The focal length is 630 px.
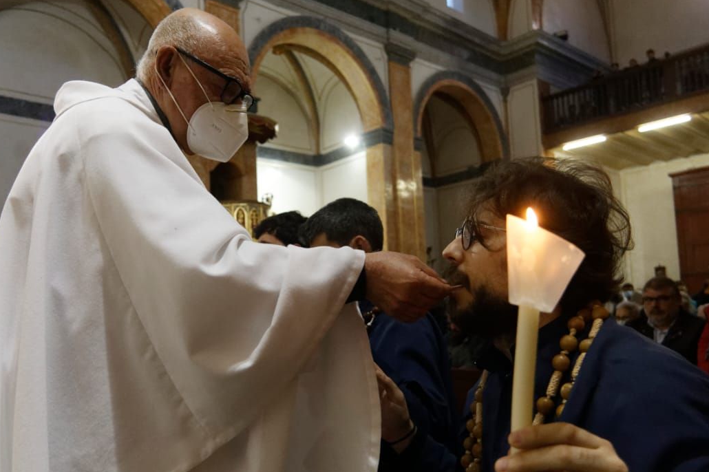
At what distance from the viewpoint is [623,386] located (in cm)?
104

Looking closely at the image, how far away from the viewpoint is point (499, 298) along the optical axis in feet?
4.10

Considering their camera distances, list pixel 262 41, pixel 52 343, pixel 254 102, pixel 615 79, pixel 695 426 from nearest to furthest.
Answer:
pixel 695 426 < pixel 52 343 < pixel 254 102 < pixel 262 41 < pixel 615 79

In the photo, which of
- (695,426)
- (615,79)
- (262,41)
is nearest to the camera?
(695,426)

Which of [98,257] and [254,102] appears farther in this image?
[254,102]

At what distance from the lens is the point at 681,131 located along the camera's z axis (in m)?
14.3

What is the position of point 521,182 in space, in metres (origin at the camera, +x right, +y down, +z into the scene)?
(0.35, -0.11, 1.34)

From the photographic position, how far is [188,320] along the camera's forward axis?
3.93 feet

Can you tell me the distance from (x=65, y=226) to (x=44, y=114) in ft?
41.9

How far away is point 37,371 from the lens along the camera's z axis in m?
1.21

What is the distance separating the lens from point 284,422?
48.9 inches

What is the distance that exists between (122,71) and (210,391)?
13.6 meters

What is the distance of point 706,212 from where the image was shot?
13.9 meters

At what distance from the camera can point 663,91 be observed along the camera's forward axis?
530 inches

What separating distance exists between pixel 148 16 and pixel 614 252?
985 centimetres

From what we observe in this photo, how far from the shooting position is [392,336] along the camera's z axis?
192 centimetres

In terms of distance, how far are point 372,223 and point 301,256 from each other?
110 cm

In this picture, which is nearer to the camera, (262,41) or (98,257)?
(98,257)

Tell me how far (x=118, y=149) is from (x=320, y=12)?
11293 millimetres

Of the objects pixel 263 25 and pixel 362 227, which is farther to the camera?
pixel 263 25

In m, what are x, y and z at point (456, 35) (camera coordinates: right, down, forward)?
(2.26, -4.46, 14.48)

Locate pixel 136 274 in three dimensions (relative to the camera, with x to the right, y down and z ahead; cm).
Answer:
(-46, 8, 129)

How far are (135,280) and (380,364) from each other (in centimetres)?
85
